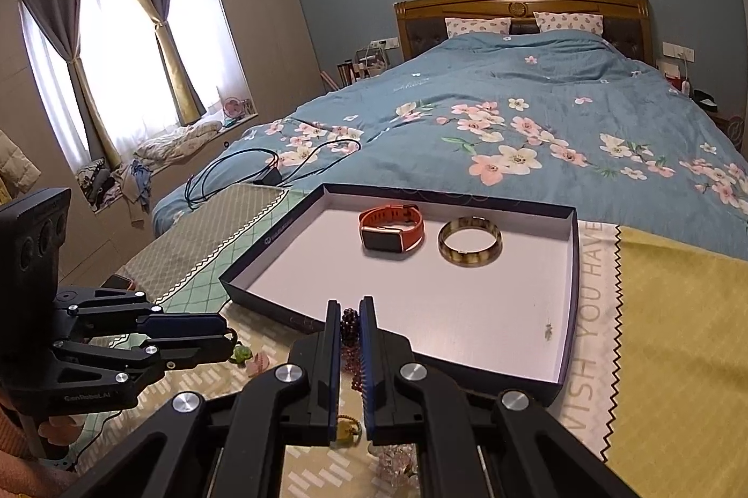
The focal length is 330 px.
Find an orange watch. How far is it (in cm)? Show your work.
Location: (382, 236)
Edge pixels: (359, 228), (424, 228)
Apparent span = 424 - 359 = 65 px
Real span ≈ 6.2 cm
Distance from the camera = focal length × real span / apparent span = 330 × 6.2 / 65 = 31.5 cm
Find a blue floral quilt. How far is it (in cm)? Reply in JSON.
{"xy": [555, 118], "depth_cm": 70.6}
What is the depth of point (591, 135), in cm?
62.0
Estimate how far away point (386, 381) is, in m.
0.079
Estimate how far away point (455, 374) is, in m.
0.181
